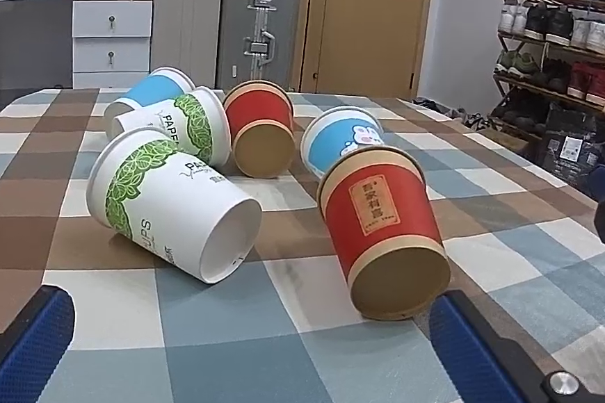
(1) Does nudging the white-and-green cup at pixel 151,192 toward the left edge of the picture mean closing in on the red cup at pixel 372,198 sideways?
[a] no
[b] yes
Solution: [a] no
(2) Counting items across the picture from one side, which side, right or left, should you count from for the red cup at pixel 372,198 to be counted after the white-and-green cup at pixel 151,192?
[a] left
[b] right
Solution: [a] left
